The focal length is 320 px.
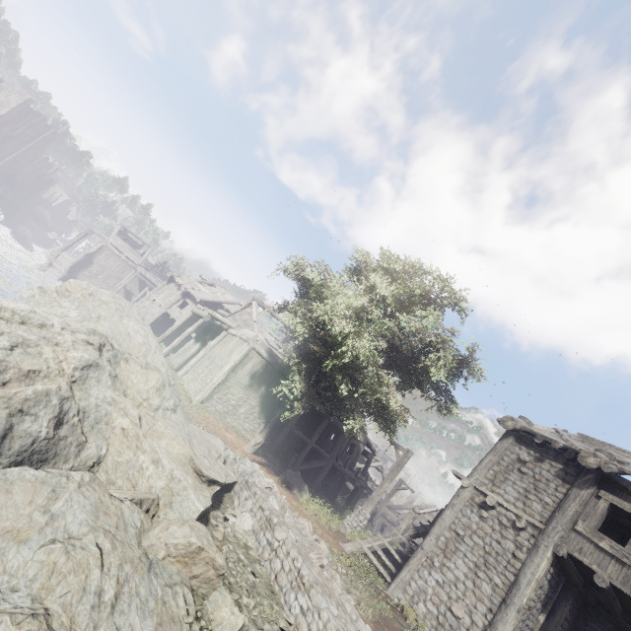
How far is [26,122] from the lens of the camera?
49.8 m

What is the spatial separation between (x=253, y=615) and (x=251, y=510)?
10.9 ft

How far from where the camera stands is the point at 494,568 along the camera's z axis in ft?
32.0

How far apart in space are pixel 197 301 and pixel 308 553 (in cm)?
2671

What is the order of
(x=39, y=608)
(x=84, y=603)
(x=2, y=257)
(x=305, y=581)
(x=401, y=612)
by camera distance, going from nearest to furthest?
1. (x=39, y=608)
2. (x=84, y=603)
3. (x=305, y=581)
4. (x=401, y=612)
5. (x=2, y=257)

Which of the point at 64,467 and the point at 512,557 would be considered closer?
the point at 64,467

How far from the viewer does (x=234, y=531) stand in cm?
806

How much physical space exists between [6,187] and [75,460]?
7232 cm

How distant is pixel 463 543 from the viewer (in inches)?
419

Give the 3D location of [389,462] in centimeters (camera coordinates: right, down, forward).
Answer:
(1730, 3425, 7331)

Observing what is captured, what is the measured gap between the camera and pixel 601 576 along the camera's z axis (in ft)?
27.9

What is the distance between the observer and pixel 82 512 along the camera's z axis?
15.2 ft

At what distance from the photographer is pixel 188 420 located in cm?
1240

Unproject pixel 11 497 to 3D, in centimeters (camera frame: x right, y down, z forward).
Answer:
(-409, 244, 424)

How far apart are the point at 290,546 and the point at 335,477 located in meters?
20.7

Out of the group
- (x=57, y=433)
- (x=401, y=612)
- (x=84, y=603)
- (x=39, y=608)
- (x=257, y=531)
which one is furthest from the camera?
(x=401, y=612)

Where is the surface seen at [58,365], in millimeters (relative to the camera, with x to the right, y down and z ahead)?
(-5711, 1107, 7016)

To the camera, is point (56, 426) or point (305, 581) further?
point (305, 581)

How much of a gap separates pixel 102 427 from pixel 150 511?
2555 millimetres

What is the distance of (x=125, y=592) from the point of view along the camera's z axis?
4109mm

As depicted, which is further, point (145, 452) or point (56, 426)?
point (145, 452)

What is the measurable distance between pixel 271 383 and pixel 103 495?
671 inches

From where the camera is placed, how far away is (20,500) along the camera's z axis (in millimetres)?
4262
